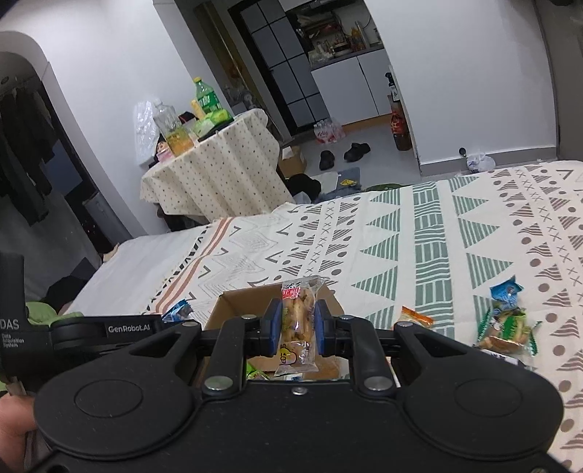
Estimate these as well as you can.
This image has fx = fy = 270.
Point (116, 195) and point (244, 302): which is further from the camera?
[a] point (116, 195)
[b] point (244, 302)
a
Would point (503, 215) be more than 30 inches from the camera in this shot?
[a] Yes
[b] No
b
the depth at point (502, 322)?
[a] 9.1 inches
[b] 17.9 inches
a
Camera distance of point (118, 258)?
[a] 9.2 inches
[b] 19.7 inches
[c] 42.4 inches
c
Check: point (407, 288) nearer than 7 inches to camera?
[a] No
[b] Yes
a
